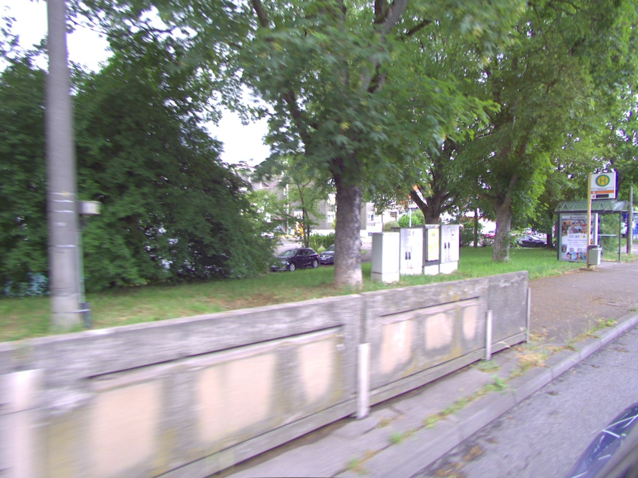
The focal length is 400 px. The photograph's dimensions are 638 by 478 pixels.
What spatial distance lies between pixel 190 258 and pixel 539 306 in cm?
782

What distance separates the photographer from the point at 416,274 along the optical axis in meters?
10.5

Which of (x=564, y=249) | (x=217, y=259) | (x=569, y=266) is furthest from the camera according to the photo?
(x=564, y=249)

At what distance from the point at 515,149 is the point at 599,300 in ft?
22.5

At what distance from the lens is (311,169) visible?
564cm

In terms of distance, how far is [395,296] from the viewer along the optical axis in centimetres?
748

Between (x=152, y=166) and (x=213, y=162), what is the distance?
374 cm

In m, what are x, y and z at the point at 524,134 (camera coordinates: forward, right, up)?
(13.27, 6.69, 3.28)

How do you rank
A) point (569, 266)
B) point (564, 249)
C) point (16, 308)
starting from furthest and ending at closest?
point (564, 249), point (569, 266), point (16, 308)

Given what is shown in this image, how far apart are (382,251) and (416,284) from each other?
960mm

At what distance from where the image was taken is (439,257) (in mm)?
11481

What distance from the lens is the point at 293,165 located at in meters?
5.60

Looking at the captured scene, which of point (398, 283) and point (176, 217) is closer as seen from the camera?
point (176, 217)

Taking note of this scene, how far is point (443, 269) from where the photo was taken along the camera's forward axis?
38.9 feet

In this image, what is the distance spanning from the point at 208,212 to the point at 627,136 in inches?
1126

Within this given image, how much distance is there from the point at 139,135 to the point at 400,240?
21.4ft

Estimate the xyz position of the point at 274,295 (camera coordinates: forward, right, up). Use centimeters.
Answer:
(719, -80, -99)

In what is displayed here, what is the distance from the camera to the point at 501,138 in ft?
43.8

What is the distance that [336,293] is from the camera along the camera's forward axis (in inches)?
280

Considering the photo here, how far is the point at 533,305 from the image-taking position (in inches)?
300

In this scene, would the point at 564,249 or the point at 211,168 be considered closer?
the point at 211,168

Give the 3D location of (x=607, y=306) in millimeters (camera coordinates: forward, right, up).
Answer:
(8082, 5636, -1261)

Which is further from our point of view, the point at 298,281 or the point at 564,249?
the point at 564,249
